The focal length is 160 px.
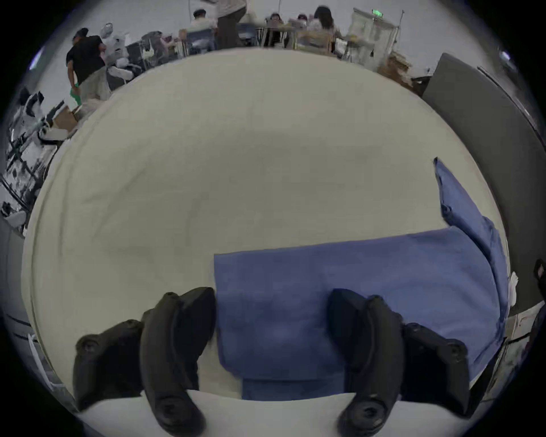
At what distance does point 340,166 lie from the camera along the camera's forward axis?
6.12 inches

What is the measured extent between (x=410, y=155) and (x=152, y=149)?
1.231 feet

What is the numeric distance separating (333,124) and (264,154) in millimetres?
115

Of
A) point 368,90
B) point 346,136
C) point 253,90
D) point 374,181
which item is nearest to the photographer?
point 374,181

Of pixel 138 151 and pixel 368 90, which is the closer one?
pixel 138 151

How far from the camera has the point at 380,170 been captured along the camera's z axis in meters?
0.159

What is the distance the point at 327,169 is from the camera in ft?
0.501

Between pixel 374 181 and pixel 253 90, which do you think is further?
pixel 253 90

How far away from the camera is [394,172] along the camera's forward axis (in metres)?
0.160

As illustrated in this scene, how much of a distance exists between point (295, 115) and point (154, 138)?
0.199m

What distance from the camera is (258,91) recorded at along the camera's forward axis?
0.723ft

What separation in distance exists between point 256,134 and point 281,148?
1.43 inches

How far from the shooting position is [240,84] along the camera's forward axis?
0.771 ft

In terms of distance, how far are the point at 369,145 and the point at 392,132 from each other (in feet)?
0.301

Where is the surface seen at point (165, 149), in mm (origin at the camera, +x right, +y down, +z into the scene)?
(-134, -87, 159)

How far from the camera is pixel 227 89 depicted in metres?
0.225

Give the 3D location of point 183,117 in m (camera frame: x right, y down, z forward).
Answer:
(-0.132, -0.151, 0.184)

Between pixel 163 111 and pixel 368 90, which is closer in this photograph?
pixel 163 111

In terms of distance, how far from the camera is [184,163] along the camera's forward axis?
151 mm

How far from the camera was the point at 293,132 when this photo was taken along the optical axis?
17.2cm

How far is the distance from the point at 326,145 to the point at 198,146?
0.145 metres

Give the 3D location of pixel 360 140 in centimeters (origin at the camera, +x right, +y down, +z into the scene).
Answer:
(11.6, -10.4, 17.9)

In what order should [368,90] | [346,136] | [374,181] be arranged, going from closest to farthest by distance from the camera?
1. [374,181]
2. [346,136]
3. [368,90]
